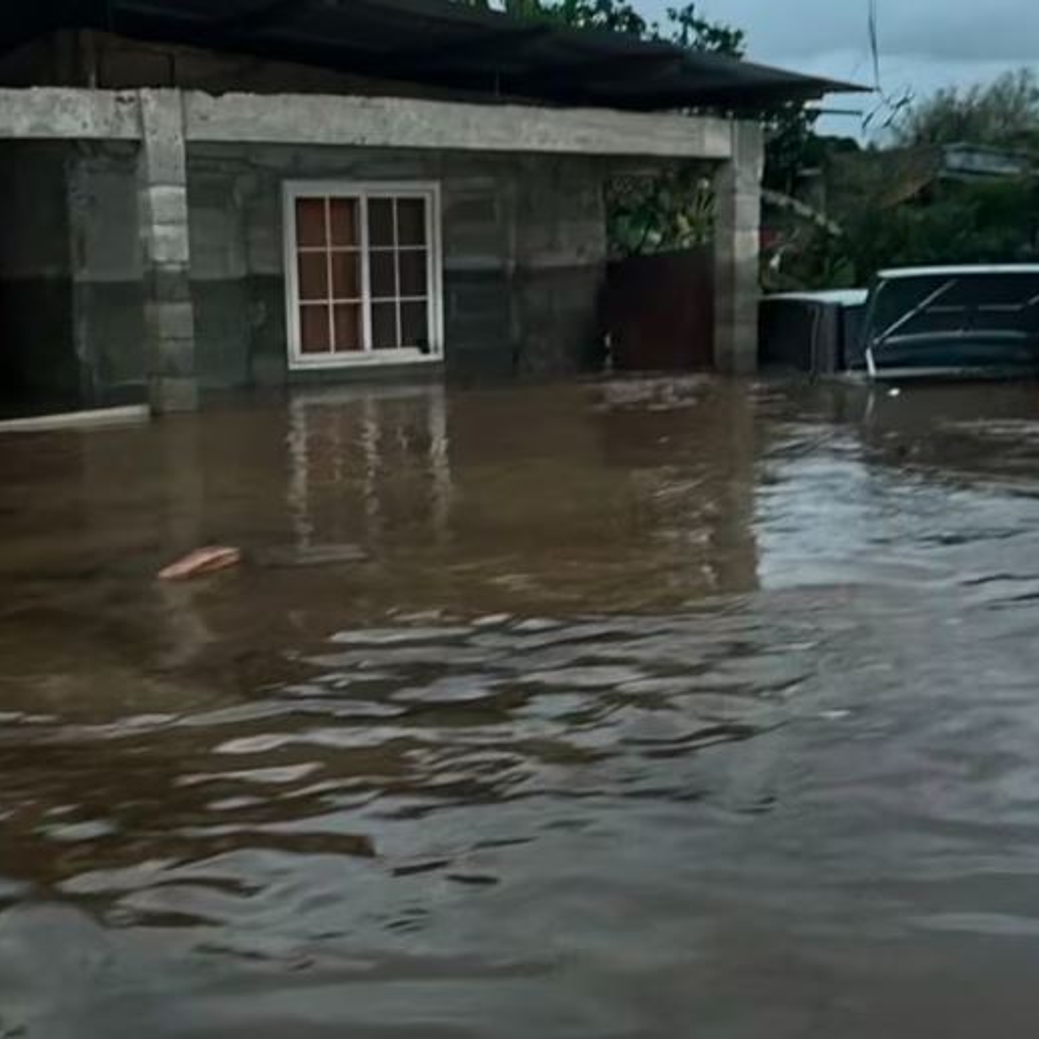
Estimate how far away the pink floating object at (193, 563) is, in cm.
690.6
